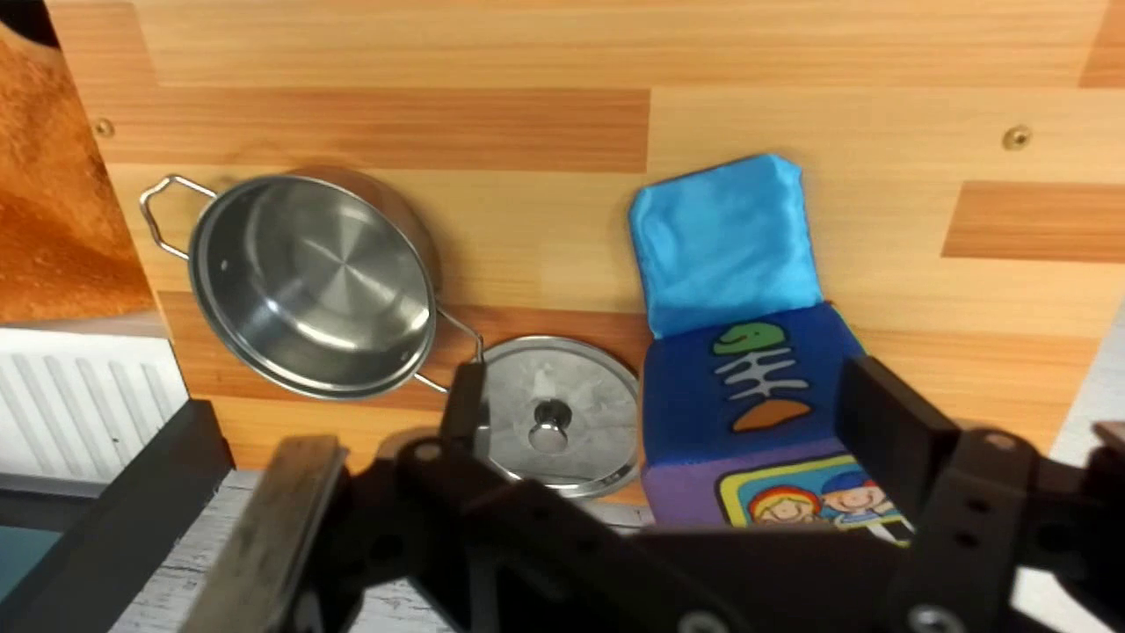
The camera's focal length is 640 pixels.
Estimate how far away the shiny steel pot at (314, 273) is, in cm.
28.4
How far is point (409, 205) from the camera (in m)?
0.275
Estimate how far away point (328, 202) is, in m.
0.271
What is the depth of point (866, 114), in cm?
23.1
